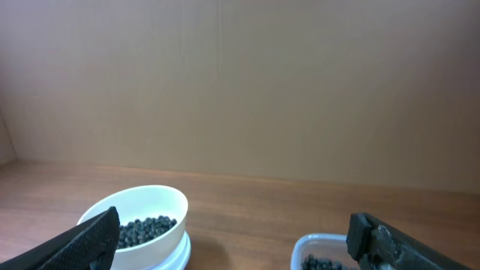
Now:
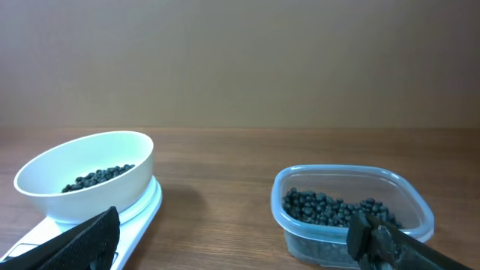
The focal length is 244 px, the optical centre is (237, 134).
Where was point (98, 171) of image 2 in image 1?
[137, 221]
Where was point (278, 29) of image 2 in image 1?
[300, 95]
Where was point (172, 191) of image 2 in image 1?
[199, 243]
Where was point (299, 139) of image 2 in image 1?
[316, 195]
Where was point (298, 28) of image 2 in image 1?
[317, 95]
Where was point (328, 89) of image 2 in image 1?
[344, 149]
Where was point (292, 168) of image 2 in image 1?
[310, 236]
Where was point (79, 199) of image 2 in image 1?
[125, 258]
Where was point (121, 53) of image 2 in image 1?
[158, 106]
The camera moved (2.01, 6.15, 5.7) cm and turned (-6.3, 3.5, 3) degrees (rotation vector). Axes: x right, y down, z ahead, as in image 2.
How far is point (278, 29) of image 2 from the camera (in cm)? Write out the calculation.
Same point in image 1: (300, 95)
Lens distortion: small
Without the rotation = (300, 95) rotated by (6.3, -3.5, -3) degrees = (283, 65)
Disparity in y = 65 − 29 = 36 px
Pixels from centre = 65 − 134 = -69 px
Depth = (focal length × move down − pixels from centre × move ahead) ÷ disparity = (244 × 6.15 − (-69) × 5.7) ÷ 36 = (1500.6 − (-393.3)) ÷ 36 = 1893.9 ÷ 36 = 52.6 cm
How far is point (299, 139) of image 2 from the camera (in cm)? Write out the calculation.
Same point in image 1: (316, 195)
Lens distortion: small
Without the rotation = (316, 195) rotated by (6.3, -3.5, -3) degrees = (301, 163)
Disparity in y = 163 − 139 = 24 px
Pixels from centre = 163 − 134 = 29 px
Depth = (focal length × move down − pixels from centre × move ahead) ÷ disparity = (244 × 6.15 − 29 × 5.7) ÷ 24 = (1500.6 − 165.3) ÷ 24 = 1335.3 ÷ 24 = 55.6 cm
